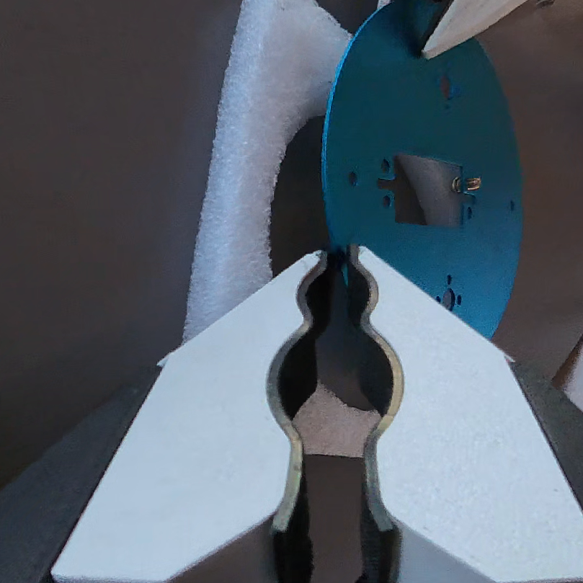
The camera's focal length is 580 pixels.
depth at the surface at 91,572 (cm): 6.7
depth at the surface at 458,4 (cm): 16.4
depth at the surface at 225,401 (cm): 8.9
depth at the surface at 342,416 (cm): 15.9
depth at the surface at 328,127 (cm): 15.3
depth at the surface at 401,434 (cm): 8.1
